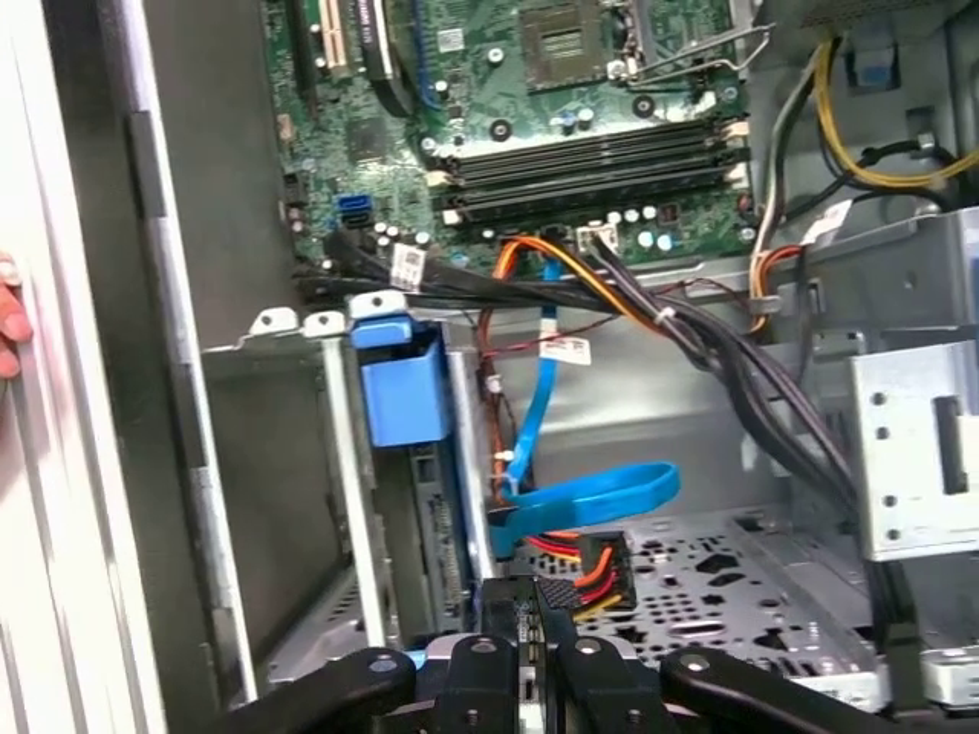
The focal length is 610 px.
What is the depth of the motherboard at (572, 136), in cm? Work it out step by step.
Real size ≈ 24.1 cm
Endpoints: (279, 136), (745, 136)
Size in pixels = 745 - 279 = 466 px
Distance = focal length · real size / size in pixels = 610 · 24.1 / 466 = 31.5 cm
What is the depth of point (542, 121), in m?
0.318
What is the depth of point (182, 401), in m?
0.183
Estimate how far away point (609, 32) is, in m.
0.312
